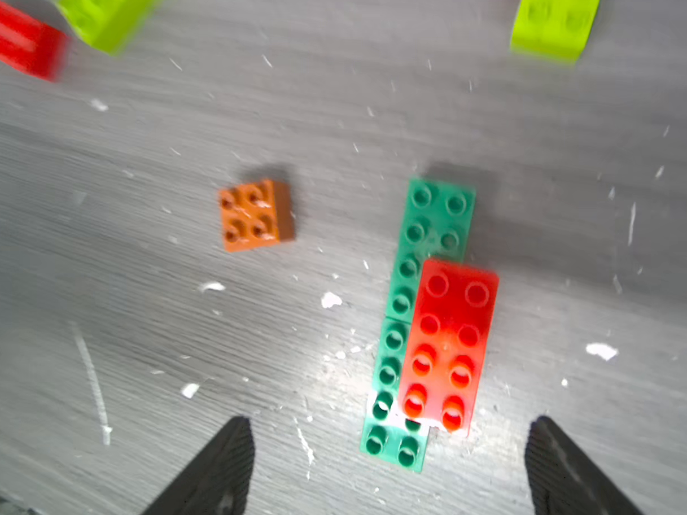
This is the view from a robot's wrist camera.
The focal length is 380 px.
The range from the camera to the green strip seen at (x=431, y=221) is one hundred seventy-eight millimetres.
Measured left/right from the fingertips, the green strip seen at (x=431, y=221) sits fifteen millimetres right.
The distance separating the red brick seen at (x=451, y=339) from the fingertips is sixty-six millimetres.
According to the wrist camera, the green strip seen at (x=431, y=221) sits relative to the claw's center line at seven millimetres up.
